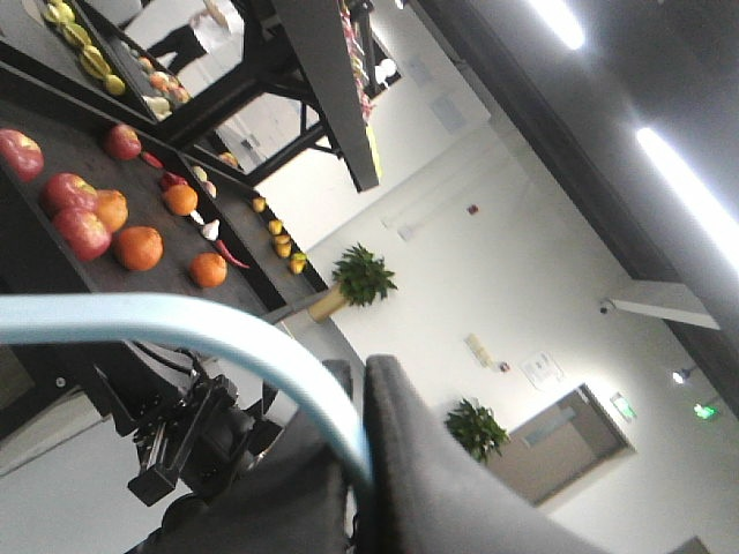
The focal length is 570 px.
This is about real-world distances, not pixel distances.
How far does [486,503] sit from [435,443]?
1.6 cm

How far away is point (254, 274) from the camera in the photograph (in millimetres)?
2038

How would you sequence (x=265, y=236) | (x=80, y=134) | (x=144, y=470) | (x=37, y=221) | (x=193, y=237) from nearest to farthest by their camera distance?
(x=144, y=470) < (x=37, y=221) < (x=80, y=134) < (x=193, y=237) < (x=265, y=236)

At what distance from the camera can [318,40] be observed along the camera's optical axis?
1.055 metres

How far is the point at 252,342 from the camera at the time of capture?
79mm

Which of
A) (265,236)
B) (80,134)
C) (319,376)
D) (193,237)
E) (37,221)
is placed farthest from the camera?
(265,236)

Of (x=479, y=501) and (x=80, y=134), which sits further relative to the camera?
(x=80, y=134)

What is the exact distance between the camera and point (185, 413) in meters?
0.413

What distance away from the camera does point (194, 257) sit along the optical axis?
1.542 meters

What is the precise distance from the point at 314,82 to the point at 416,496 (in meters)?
1.217

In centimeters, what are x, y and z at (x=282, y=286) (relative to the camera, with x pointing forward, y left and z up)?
(247.5, 31.3, -14.1)

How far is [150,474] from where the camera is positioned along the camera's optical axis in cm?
40.8

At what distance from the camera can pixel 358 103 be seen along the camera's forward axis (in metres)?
1.506

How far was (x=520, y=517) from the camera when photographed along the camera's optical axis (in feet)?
0.211

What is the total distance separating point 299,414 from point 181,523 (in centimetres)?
36.8

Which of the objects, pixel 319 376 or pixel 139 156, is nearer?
pixel 319 376

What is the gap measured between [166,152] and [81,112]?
52.5 centimetres

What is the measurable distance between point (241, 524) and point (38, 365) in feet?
3.276

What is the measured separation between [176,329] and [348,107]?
58.21 inches

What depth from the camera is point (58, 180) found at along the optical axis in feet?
3.436

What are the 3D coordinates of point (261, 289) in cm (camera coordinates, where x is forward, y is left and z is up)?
(203.0, 33.1, -12.4)

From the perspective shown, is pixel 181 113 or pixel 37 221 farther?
pixel 181 113

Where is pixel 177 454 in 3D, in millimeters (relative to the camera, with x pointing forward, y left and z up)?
(391, 120, -136)
